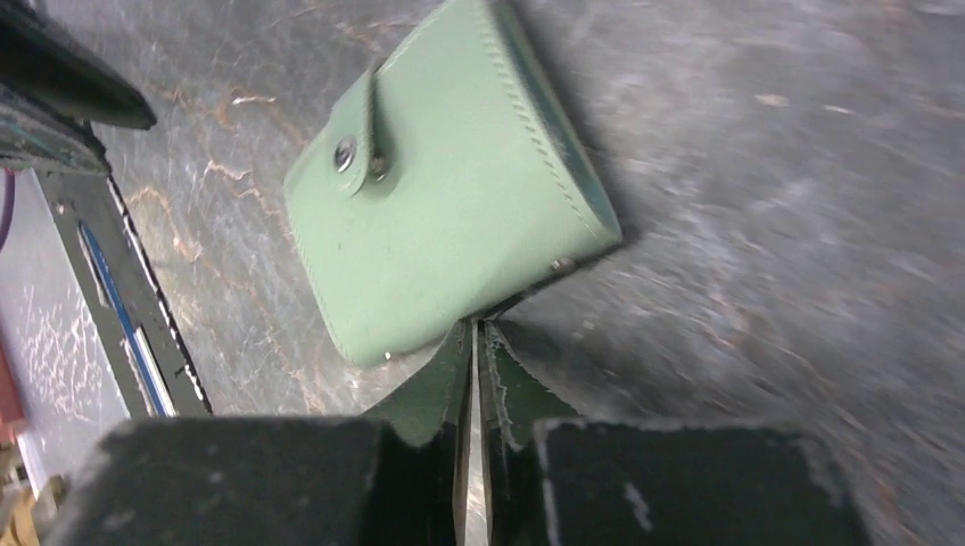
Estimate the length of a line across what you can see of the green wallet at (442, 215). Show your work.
Physical size ≈ 7.9 cm
Opposite edges: (368, 71), (490, 308)
Size in pixels = √((490 − 368)² + (308 − 71)²) = 267 px
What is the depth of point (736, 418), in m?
0.113
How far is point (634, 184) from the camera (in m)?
0.120
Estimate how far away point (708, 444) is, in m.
0.033
